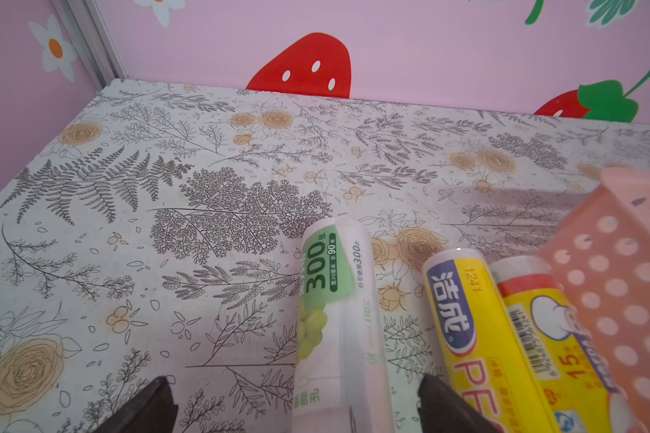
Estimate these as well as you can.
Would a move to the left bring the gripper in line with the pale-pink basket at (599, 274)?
Nope
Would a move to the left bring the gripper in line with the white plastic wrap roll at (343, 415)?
Nope
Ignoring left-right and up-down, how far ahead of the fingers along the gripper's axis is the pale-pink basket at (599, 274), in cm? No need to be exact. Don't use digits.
Six centimetres
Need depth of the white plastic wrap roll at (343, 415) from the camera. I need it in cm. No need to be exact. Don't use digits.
Eleven centimetres
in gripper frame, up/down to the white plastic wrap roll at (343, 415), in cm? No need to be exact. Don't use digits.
Down two centimetres
